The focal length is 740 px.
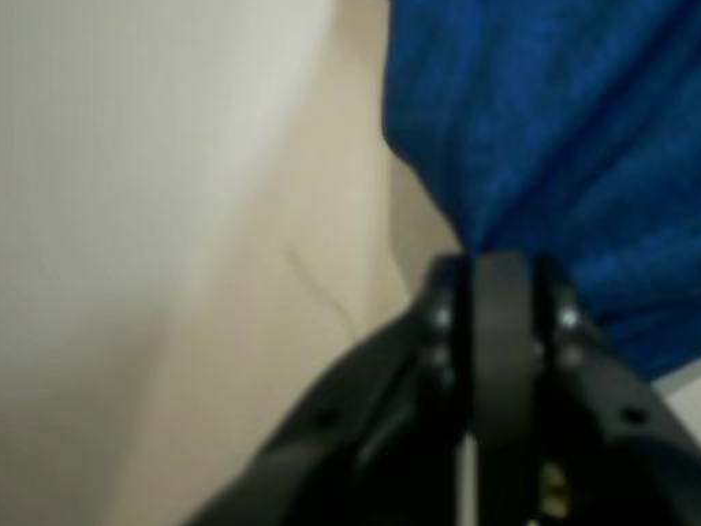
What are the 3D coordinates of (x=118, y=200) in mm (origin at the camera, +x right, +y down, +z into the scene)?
(-62, -16, 223)

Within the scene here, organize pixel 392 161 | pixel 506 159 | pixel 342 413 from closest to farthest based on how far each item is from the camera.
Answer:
pixel 342 413 → pixel 506 159 → pixel 392 161

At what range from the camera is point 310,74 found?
0.666 feet

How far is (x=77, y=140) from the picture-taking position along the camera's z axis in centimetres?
23.3

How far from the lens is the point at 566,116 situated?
0.136 m

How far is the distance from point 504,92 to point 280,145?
0.076 metres

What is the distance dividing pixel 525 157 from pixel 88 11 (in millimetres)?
156

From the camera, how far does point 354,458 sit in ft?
0.262

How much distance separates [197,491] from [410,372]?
0.400 feet

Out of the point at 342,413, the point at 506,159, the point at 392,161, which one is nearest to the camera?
the point at 342,413

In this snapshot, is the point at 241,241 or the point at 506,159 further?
the point at 241,241

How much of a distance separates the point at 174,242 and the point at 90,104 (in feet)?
0.165

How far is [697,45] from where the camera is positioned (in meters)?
0.145

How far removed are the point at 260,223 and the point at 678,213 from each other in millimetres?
108

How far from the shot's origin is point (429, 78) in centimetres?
15.5

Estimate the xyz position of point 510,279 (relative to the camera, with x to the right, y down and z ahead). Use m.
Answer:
(0.023, 0.002, 0.105)

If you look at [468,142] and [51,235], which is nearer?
[468,142]

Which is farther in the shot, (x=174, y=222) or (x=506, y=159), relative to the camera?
(x=174, y=222)

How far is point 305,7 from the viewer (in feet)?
0.680

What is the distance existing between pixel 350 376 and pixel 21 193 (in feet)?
0.573

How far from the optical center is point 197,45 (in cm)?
22.0

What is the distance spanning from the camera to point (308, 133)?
20.0 cm

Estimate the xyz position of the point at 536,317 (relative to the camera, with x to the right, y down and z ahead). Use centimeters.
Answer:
(2.7, 0.8, 10.3)
